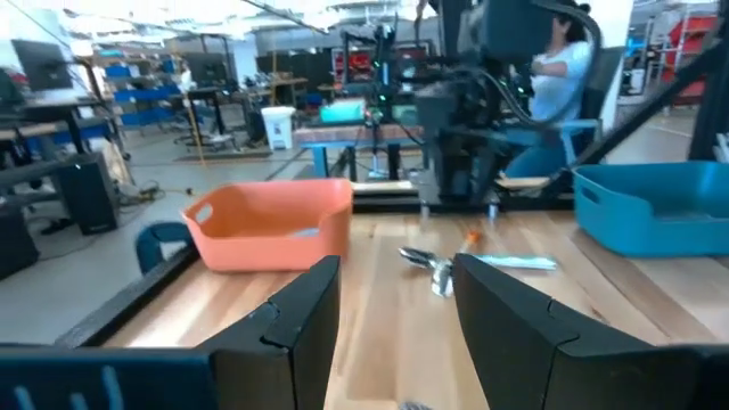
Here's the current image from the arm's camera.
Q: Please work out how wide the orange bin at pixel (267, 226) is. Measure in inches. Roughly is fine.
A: 7
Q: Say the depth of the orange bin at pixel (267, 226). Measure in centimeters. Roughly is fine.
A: 56
